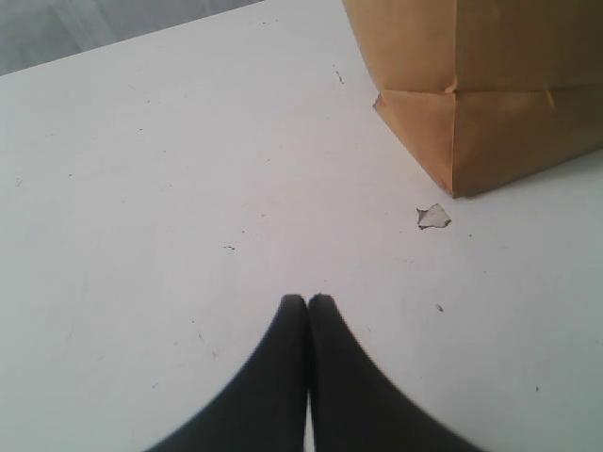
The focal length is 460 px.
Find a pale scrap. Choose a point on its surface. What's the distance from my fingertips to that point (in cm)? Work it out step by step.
Where the fingertips would meet: at (306, 328), depth ≈ 12.0 cm
Pale scrap: at (433, 217), depth ≈ 30.2 cm
Ahead = object depth − fingertip depth = 30.2 − 12.0 = 18.2 cm
Right of the fingertips ≈ 8.5 cm
Down from the fingertips ≈ -2.4 cm
Distance = √(ahead² + right² + down²) = √(18.2² + 8.5² + (-2.4)²) = 20.2 cm
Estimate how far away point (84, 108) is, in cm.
53.4
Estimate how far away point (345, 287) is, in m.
0.277
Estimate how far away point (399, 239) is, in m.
0.295
